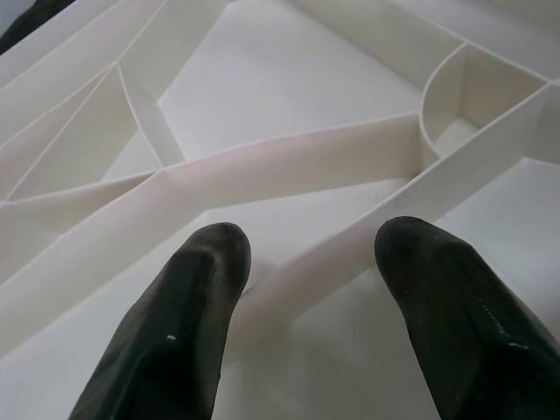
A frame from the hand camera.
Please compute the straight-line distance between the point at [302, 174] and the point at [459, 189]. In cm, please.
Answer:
I get 5.4 centimetres.
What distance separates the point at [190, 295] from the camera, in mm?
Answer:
Roughly 64 millimetres from the viewpoint.
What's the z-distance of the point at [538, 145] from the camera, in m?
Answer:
Roughly 0.111 metres.
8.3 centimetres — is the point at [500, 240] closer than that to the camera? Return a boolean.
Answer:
false
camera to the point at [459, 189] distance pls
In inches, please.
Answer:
Its depth is about 4.6 inches.
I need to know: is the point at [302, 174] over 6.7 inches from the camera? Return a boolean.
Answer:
false
